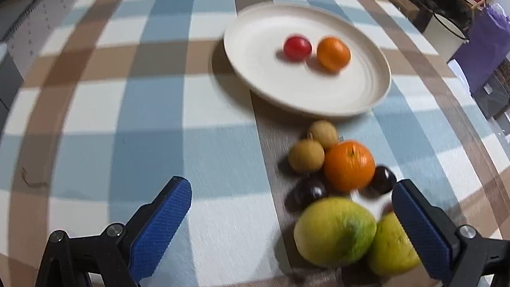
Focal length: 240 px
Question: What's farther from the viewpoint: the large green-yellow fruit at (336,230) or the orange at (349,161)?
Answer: The orange

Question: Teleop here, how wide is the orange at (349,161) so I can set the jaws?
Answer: Approximately 4.9 cm

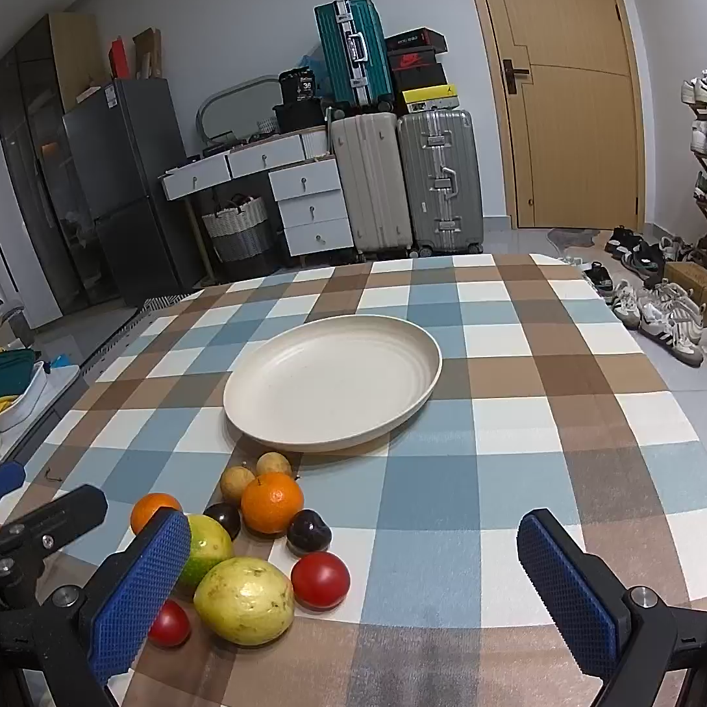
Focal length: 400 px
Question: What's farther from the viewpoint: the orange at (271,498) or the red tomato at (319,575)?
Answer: The orange

